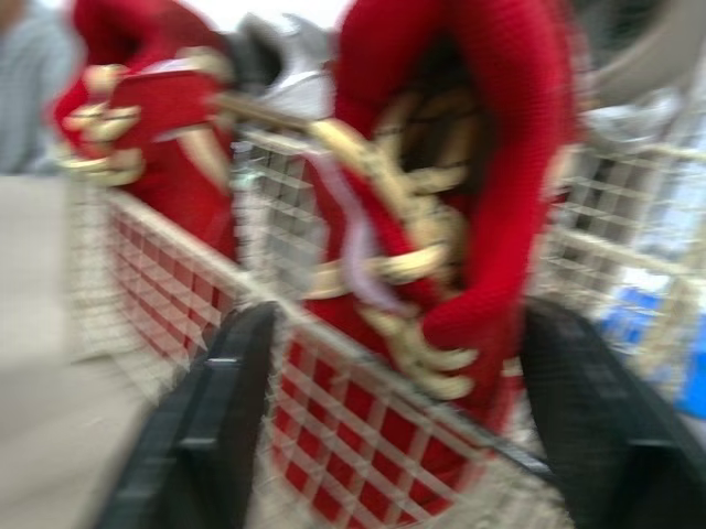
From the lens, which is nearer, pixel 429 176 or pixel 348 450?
pixel 429 176

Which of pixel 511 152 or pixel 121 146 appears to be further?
pixel 121 146

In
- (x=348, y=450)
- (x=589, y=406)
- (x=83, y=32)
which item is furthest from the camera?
(x=83, y=32)

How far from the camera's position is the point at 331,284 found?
0.112 m

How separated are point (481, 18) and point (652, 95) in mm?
130

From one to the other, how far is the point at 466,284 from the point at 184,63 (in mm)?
150

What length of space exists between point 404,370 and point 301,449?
58 millimetres

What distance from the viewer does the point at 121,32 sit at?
17.6 cm

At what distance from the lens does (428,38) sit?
0.229 ft

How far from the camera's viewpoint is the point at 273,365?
102 mm

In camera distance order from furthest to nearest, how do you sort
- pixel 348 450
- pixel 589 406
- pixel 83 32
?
1. pixel 83 32
2. pixel 348 450
3. pixel 589 406

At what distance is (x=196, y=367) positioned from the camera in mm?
72

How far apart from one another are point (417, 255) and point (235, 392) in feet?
0.129

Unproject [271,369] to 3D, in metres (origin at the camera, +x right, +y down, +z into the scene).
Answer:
(-0.019, 0.023, 0.098)

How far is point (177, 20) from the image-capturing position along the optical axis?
170 mm

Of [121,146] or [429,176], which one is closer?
[429,176]

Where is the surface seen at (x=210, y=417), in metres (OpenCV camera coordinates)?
(-0.021, 0.022, 0.062)

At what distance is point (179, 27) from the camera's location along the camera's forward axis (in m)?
0.171

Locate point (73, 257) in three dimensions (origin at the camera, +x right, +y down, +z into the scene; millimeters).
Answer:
(-151, -6, 231)

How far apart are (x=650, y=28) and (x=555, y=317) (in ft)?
0.463

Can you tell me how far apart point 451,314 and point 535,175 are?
1.03 inches

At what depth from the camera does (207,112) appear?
174 mm

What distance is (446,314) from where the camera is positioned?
0.073 meters
